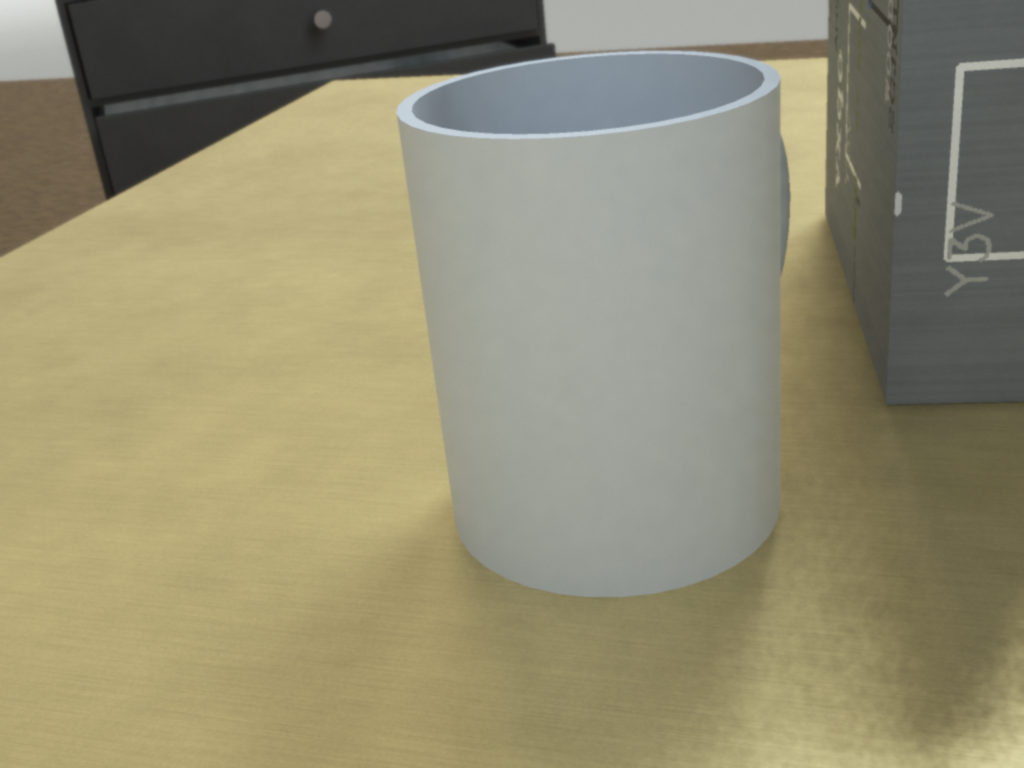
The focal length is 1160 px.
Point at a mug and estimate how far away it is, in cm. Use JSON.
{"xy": [605, 311], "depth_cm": 21.3}
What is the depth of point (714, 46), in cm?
452.5
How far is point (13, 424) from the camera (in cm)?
34.7
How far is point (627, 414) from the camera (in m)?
0.22
